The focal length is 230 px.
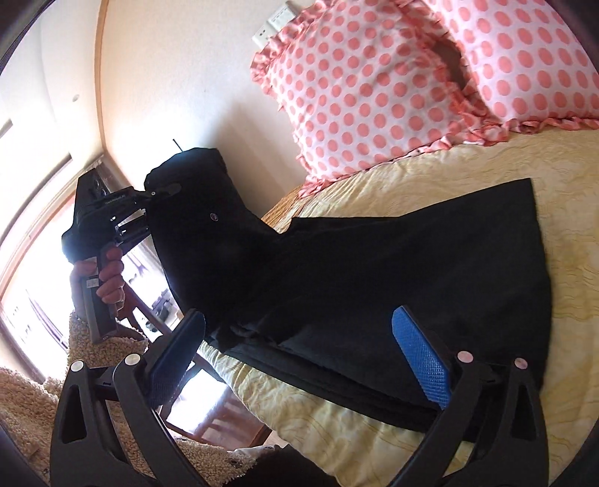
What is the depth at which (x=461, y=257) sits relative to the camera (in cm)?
15.9

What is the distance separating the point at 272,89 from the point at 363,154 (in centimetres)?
37.8

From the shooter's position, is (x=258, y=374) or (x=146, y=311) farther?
(x=146, y=311)

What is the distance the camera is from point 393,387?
4.61 inches

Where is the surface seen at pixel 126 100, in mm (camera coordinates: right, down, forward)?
(-1279, -1064, 1096)

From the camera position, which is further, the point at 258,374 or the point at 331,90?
the point at 331,90

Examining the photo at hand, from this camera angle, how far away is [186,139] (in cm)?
105.3

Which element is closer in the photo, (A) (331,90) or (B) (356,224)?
(B) (356,224)

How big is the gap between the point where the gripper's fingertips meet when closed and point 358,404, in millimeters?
80

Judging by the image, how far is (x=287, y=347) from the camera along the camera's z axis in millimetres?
207

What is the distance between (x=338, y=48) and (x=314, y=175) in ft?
1.148

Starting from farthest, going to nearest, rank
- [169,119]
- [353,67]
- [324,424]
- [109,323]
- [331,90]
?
[169,119]
[331,90]
[353,67]
[109,323]
[324,424]

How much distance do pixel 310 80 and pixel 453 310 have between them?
0.529m

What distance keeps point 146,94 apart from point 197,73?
0.596 metres

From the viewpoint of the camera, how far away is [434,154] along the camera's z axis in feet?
1.107

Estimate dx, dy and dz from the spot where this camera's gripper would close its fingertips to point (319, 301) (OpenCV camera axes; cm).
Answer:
(2.0, 2.2, 10.2)

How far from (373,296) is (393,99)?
36.8 centimetres

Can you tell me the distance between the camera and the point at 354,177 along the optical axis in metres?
0.501

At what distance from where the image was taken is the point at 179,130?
3.369ft

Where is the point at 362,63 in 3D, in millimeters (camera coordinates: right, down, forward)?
(127, -357, 344)

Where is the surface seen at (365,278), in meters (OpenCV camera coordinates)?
(0.064, 0.034, 0.218)

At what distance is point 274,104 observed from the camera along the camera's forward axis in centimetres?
65.5

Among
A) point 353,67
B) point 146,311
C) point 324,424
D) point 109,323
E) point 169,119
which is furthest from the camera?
point 169,119

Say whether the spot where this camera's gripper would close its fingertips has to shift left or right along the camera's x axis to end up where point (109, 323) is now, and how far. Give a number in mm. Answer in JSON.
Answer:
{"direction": "left", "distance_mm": 220}

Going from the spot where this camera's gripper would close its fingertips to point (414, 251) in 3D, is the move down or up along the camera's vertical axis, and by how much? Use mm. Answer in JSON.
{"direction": "up", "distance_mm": 29}

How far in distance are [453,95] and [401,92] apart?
104 mm

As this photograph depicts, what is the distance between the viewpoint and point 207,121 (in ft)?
2.869
